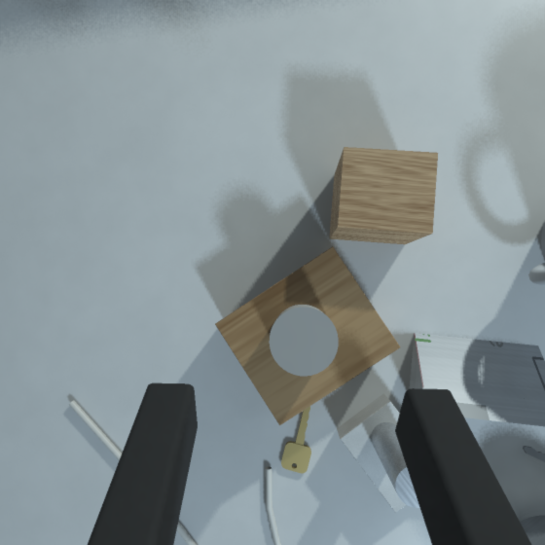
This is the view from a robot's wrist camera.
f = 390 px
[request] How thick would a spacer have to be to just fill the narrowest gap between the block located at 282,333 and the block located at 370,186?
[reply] 9 millimeters.
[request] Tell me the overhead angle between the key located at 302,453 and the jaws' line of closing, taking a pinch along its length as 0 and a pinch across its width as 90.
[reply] 77°.
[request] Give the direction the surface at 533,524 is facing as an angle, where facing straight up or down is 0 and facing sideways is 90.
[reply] 90°.
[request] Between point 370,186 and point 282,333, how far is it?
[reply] 105 millimeters.
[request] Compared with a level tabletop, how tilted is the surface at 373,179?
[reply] 0°.
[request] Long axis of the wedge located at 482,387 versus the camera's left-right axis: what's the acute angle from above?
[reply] 6°.
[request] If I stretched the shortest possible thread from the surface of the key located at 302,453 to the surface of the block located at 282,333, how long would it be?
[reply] 7 millimeters.
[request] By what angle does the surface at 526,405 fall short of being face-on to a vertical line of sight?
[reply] 41°.
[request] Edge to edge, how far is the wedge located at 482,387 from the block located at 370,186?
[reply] 67 millimeters.
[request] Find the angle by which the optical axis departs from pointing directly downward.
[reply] 4°.
